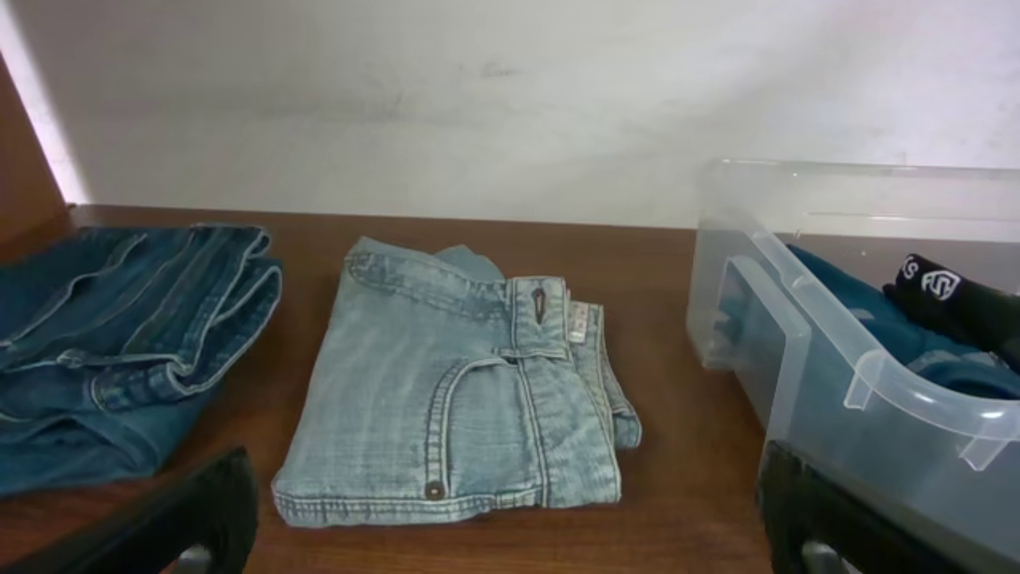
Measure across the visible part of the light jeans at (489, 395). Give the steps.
Physical size ≈ 19.7 cm
Edges: (310, 380), (633, 408)
Size in pixels = √((633 - 310)² + (408 - 380)²) = 324 px
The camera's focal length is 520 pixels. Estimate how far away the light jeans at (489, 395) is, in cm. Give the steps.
Distance from the camera = focal length × physical size / size in pixels = 520 × 19.7 / 324 = 31.6 cm
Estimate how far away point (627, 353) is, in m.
0.412
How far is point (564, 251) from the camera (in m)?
0.569
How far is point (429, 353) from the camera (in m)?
0.338
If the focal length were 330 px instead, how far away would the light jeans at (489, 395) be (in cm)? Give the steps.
Distance from the camera = focal length × physical size / size in pixels = 330 × 19.7 / 324 = 20.1 cm
